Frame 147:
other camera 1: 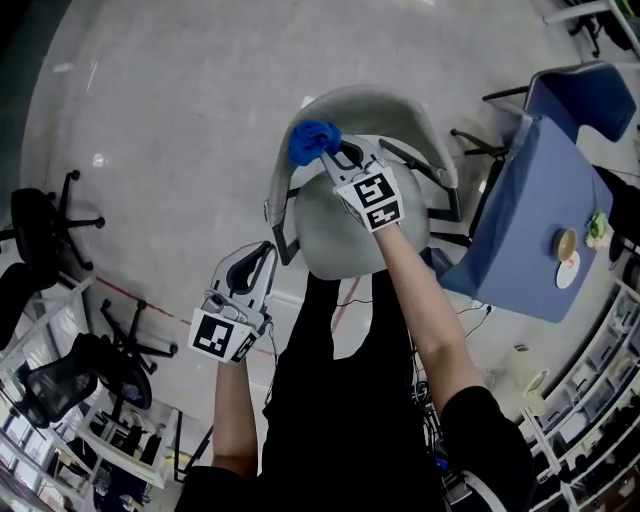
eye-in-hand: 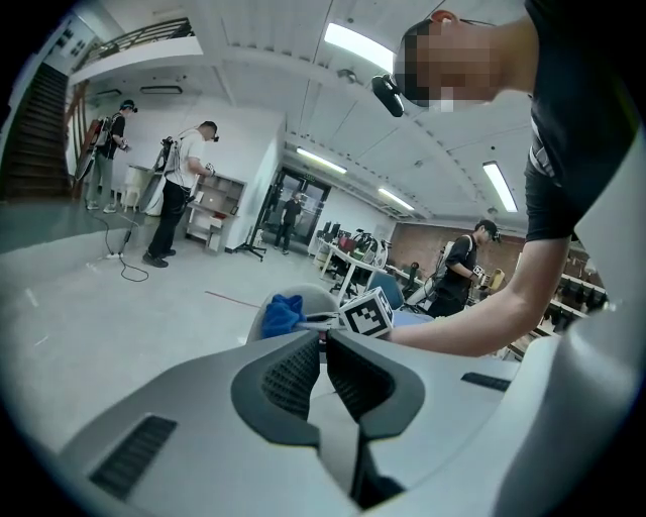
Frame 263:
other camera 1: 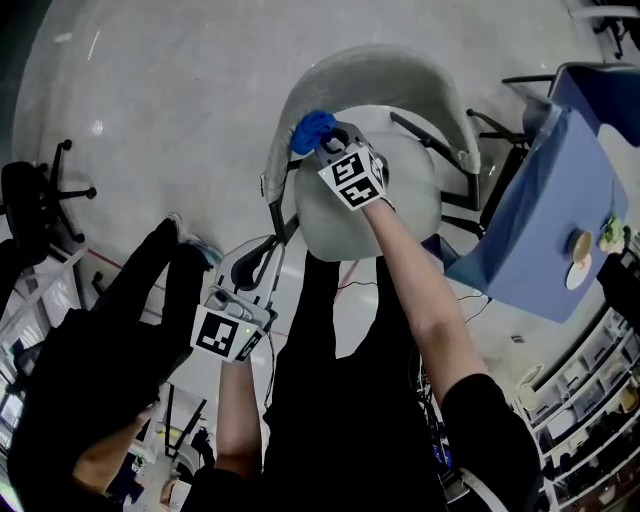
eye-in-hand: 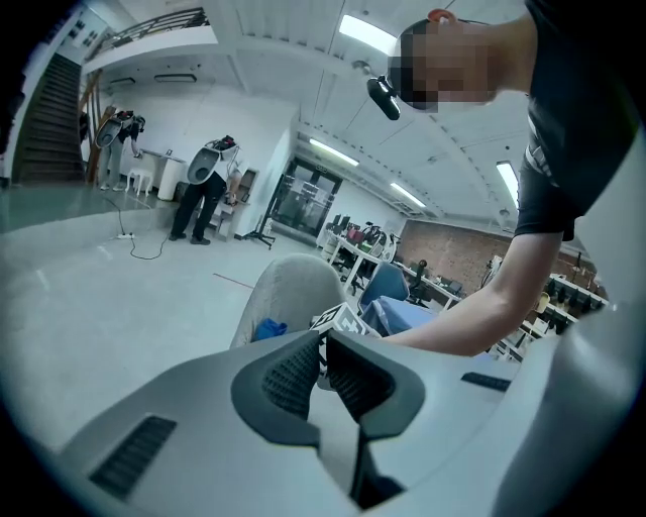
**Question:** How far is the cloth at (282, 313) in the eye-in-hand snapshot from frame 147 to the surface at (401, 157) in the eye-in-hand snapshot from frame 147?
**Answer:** 350 cm

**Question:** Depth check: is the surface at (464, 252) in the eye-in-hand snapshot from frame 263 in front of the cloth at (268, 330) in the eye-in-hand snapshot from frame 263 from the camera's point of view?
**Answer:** nope

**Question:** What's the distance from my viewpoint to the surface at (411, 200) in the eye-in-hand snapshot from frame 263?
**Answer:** 440 cm

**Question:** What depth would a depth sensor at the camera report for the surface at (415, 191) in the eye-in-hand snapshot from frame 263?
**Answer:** 386 cm

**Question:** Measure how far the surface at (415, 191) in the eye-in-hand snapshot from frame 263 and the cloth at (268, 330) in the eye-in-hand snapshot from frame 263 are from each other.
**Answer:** 497 cm

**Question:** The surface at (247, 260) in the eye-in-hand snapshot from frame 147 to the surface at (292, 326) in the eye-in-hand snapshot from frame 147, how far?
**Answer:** 285 cm

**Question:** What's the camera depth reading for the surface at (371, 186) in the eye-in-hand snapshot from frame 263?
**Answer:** 459 cm

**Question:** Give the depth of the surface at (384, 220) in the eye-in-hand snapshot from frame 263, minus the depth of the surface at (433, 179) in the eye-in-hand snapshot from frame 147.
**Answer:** 225 cm

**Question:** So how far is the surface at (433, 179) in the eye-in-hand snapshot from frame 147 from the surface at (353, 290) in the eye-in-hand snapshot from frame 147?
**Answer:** 301 cm

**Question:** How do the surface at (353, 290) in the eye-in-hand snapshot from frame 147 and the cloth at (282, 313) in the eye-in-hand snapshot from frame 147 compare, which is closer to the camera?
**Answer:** the cloth at (282, 313) in the eye-in-hand snapshot from frame 147

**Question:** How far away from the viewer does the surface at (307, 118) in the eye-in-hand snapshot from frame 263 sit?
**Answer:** 272 cm

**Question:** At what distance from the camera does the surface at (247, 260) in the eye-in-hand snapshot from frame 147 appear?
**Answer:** 275 cm

